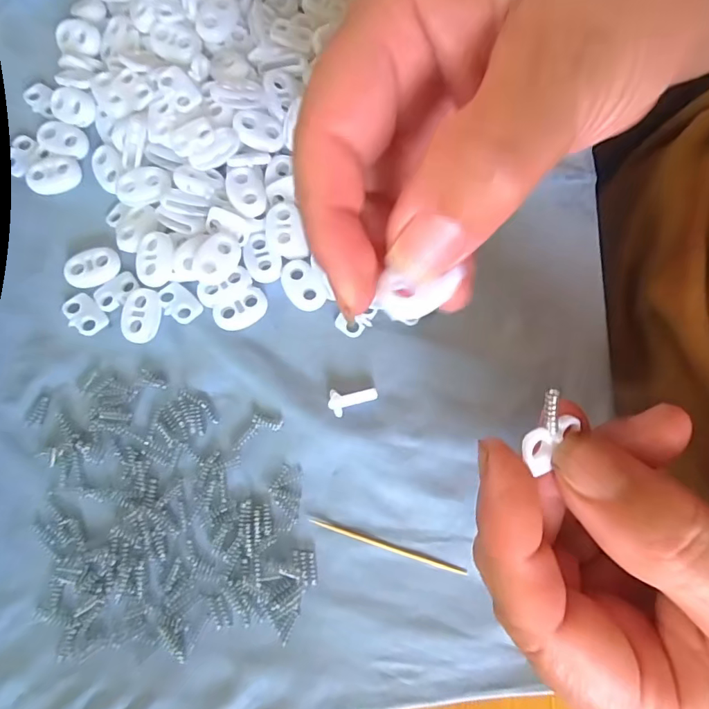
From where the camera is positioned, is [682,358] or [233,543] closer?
[233,543]

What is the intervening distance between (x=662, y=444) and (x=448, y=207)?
0.276 ft

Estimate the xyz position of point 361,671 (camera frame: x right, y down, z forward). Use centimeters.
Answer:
(0.2, 11.3, 17.2)

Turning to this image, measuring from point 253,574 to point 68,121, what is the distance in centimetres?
20.6

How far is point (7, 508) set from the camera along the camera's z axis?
18.2 centimetres

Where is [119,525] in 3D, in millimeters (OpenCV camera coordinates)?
(-88, 64, 180)

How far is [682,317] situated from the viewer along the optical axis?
0.681 feet

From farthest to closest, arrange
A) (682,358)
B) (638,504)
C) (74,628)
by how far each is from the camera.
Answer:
(682,358)
(74,628)
(638,504)

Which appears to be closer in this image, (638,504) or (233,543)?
(638,504)

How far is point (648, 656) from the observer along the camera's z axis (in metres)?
0.110

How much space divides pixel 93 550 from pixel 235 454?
2.42 inches

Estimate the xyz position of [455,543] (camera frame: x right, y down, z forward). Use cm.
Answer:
(3.8, 7.2, 18.3)

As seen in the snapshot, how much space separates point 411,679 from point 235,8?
0.277m

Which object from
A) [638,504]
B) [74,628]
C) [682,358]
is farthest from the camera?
[682,358]

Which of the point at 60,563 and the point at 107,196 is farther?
the point at 107,196

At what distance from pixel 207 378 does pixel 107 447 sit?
0.046m

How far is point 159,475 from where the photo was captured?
0.186 metres

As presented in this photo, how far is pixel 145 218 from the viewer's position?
20.2cm

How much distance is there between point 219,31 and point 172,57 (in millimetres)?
23

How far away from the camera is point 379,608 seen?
17.7 cm

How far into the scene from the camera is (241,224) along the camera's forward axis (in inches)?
7.79

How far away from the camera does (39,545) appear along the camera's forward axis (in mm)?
180

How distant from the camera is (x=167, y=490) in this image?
185mm
